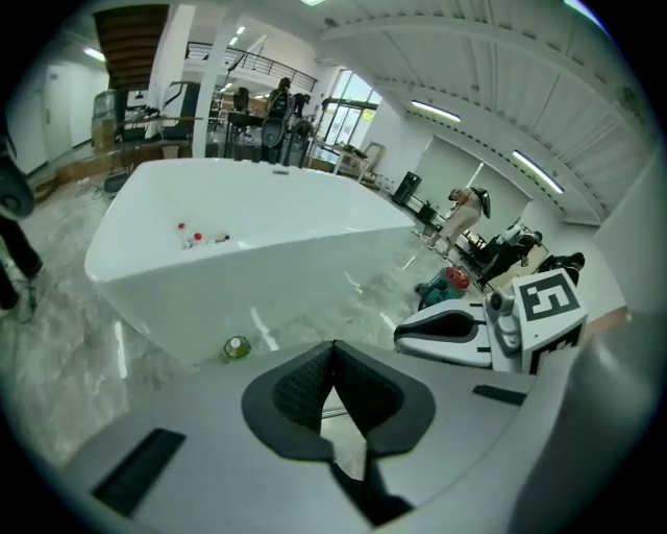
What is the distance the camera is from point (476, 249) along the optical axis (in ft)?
11.095

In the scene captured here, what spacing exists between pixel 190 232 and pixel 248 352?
0.719 meters

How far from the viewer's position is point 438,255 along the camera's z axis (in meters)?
2.714

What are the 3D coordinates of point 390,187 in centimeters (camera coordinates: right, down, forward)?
(194.7, -266.1, 490.2)

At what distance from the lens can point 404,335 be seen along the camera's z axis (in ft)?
0.517

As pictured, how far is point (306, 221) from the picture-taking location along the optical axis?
1.223 meters

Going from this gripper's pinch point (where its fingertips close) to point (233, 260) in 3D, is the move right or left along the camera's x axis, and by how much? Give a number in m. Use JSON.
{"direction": "left", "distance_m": 0.215}

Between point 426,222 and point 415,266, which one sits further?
point 426,222

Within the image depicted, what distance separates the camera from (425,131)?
359.6 cm

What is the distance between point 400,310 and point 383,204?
882mm

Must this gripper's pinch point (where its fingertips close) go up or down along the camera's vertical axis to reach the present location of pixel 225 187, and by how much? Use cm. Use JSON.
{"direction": "up", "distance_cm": 47.5}

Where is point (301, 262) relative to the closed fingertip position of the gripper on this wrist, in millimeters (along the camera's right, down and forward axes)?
(-103, -62, 358)

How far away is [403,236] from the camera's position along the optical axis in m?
1.027

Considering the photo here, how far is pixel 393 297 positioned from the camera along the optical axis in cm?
131.5

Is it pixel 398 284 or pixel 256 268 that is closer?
pixel 256 268

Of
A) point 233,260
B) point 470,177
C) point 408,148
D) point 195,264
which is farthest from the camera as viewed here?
point 408,148

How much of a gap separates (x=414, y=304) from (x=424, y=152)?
517.2cm

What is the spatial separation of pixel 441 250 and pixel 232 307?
354.8 cm

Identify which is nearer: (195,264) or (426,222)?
(195,264)

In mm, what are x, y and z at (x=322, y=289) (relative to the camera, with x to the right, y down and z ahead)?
(-51, 117, 748)

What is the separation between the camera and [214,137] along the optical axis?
2082mm

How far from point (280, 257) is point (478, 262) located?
16.533ft

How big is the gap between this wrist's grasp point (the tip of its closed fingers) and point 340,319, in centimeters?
90.5

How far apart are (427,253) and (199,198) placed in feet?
9.826

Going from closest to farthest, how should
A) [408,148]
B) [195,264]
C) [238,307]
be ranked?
[195,264] → [238,307] → [408,148]

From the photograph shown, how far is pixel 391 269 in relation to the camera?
5.361 ft

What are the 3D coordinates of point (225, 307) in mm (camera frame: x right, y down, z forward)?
(-304, 119, 388)
